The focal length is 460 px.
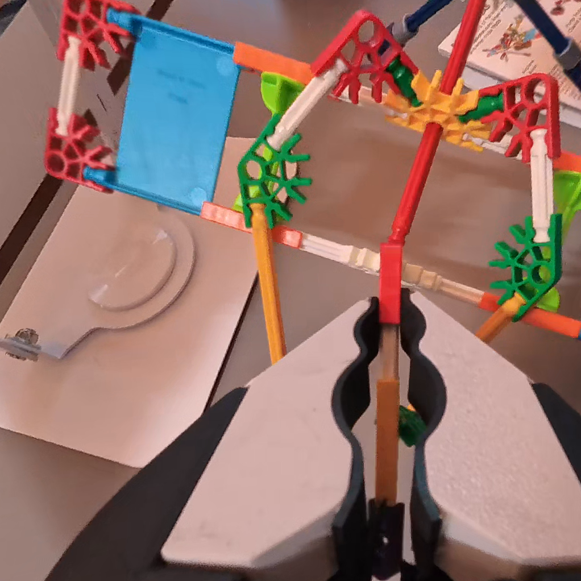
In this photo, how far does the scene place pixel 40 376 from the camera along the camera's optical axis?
318 millimetres

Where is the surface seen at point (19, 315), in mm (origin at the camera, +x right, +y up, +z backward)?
(-169, -20, -349)

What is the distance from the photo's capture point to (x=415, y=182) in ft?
0.503

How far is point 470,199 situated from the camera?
10.40 inches

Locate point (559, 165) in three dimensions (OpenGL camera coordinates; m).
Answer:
(0.090, 0.042, -0.142)

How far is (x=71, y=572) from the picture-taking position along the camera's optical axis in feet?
0.216

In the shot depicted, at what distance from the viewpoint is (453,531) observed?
0.197ft

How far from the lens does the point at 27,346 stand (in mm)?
302

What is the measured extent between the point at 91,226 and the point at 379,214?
20.4cm

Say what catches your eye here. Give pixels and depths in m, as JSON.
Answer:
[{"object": "rod-and-connector model", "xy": [430, 106], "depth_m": 0.150}, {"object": "red connector", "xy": [389, 281], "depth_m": 0.129}]

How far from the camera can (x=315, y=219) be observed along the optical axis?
301 mm

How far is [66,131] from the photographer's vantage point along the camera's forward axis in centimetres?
19.4
